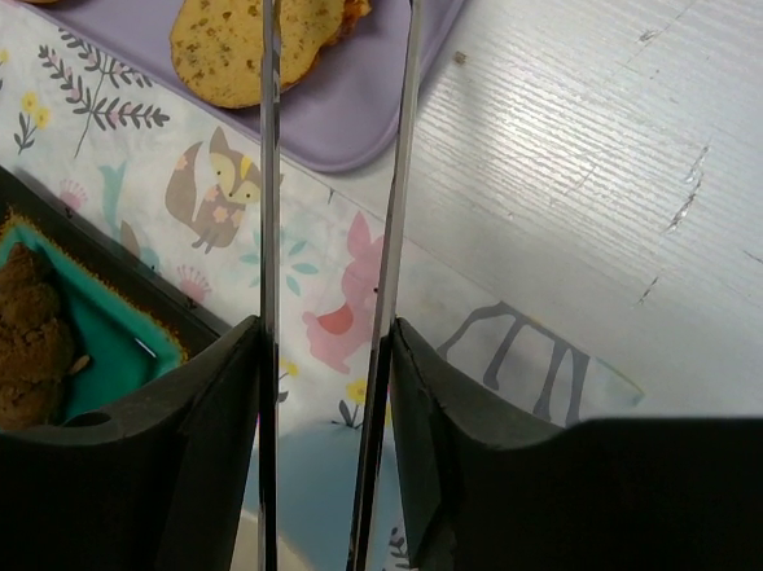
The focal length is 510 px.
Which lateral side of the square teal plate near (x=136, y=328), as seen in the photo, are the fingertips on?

Right.

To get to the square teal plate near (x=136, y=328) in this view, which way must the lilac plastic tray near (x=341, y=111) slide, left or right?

Left.

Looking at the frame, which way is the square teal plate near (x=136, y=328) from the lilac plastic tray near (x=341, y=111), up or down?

Down.

